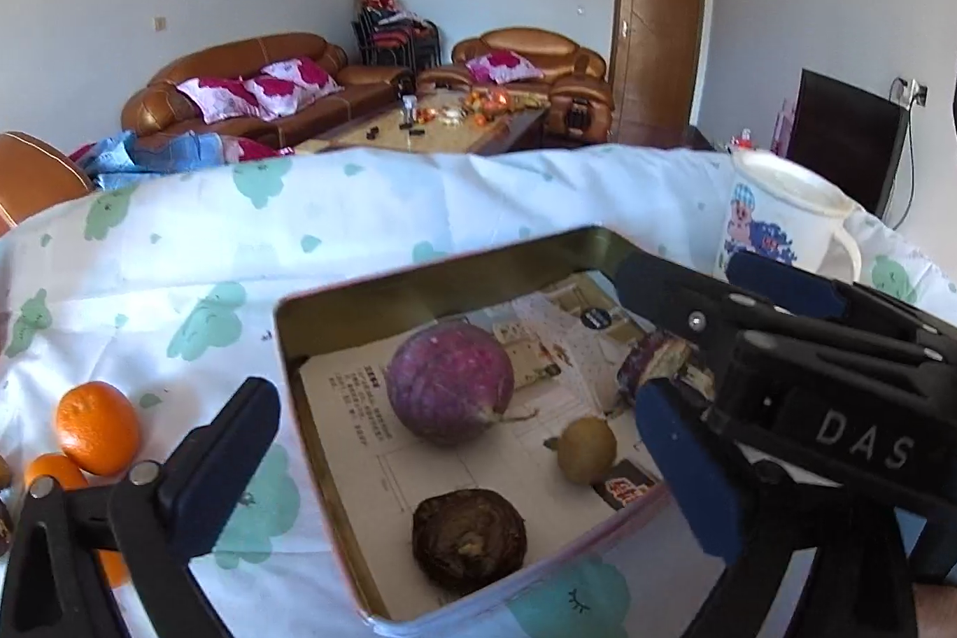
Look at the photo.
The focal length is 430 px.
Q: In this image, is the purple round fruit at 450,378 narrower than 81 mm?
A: Yes
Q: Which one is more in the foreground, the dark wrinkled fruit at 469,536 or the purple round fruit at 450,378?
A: dark wrinkled fruit
